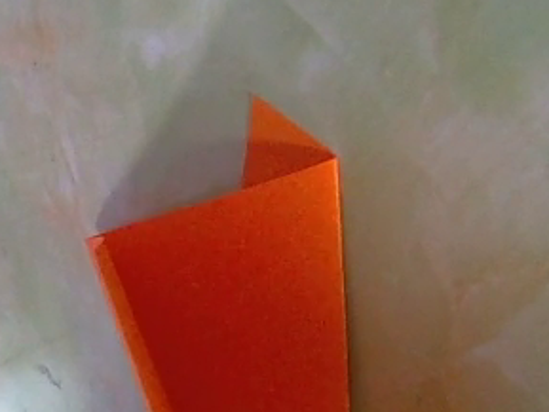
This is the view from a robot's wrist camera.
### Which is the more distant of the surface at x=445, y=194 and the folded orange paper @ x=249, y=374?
The folded orange paper @ x=249, y=374

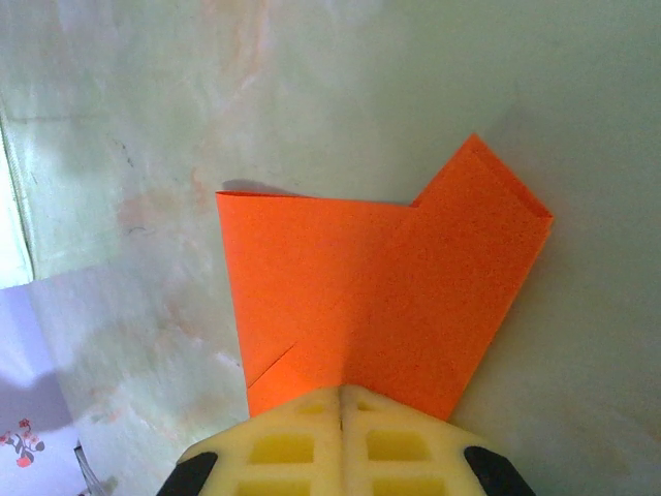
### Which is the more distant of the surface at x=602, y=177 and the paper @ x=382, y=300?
The paper @ x=382, y=300

